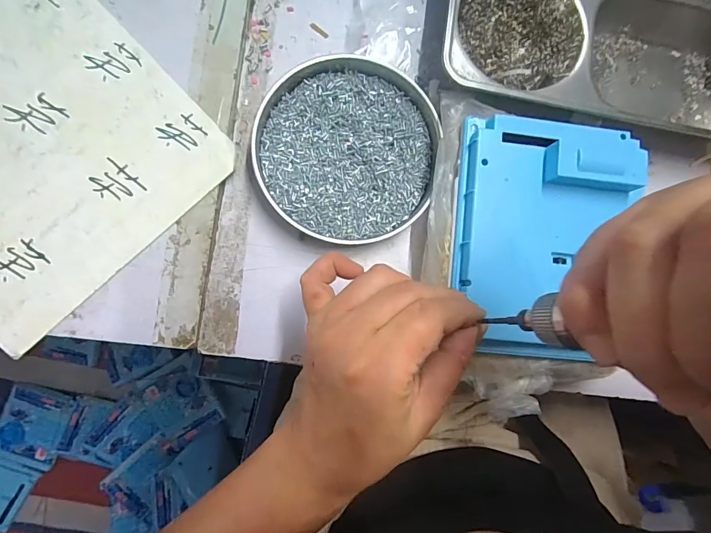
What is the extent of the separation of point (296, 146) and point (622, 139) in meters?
0.230

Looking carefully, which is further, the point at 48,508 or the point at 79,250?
the point at 48,508

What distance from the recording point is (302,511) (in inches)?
7.82

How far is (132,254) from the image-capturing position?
0.909ft

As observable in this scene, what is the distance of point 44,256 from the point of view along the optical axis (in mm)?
271

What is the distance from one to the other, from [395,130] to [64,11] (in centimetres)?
25.6

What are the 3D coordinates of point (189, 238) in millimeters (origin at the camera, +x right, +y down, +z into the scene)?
(-120, -20, 282)

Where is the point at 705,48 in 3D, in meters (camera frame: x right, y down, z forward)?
(0.311, -0.194, 0.347)

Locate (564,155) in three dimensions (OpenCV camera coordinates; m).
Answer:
(0.134, -0.071, 0.250)

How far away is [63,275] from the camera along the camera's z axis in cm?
27.1

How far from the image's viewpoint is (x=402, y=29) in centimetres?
31.6

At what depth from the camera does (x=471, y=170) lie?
264 millimetres

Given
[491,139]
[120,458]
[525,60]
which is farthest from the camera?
[120,458]

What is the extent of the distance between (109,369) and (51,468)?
9.63 inches

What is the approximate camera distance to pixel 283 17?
1.008ft

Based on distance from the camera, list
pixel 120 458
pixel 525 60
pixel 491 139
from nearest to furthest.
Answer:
pixel 491 139, pixel 525 60, pixel 120 458

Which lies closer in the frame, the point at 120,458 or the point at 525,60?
the point at 525,60

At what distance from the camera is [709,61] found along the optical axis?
347mm

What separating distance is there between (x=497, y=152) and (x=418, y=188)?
0.210ft

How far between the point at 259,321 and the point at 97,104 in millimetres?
195

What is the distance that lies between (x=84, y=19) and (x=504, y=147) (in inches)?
12.41

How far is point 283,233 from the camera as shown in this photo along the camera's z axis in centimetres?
29.4

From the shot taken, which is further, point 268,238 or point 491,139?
point 268,238
